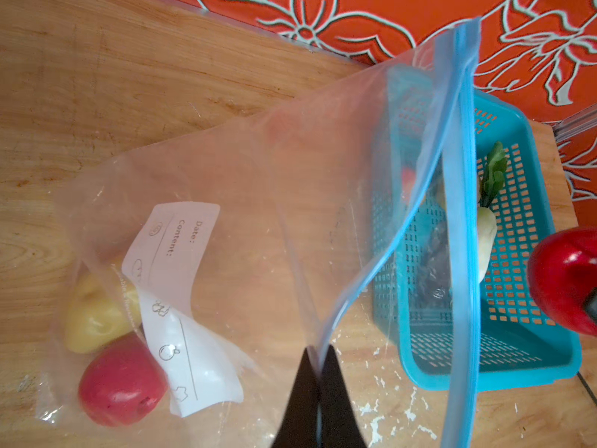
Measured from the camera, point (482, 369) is 25.1 centimetres away.
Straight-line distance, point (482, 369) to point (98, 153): 47.1 centimetres.
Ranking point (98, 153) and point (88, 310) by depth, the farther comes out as point (98, 153).
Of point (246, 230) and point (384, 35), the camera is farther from point (384, 35).
